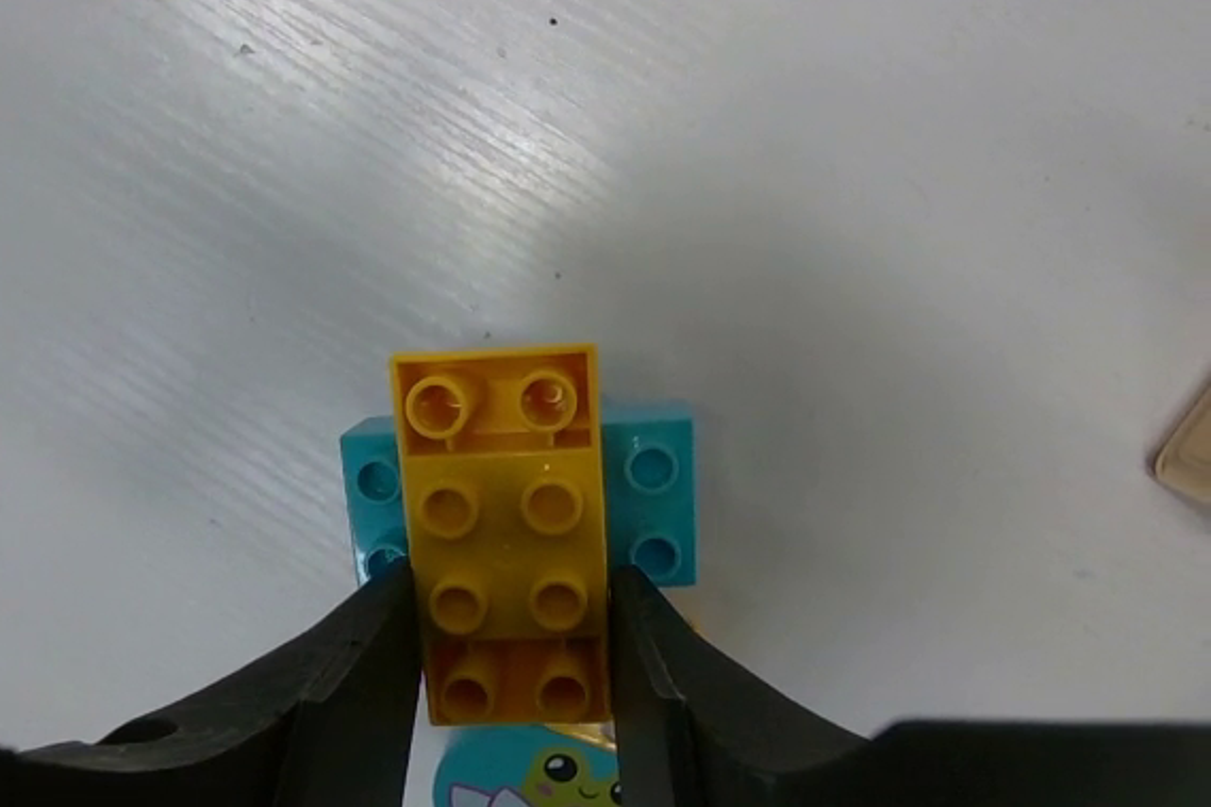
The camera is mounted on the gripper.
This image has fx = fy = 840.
How broad is the yellow-orange lego at (x=499, y=426)?
3.1 centimetres
Can you estimate how long the yellow-orange lego at (x=499, y=426) is?
6.1 centimetres
Tell me how far it is between the teal lego at (x=371, y=441) and the yellow-orange lego at (x=499, y=426).
2.9 centimetres
Checking: how far is the yellow-orange lego at (x=499, y=426) from my camera right now?
13.2 centimetres
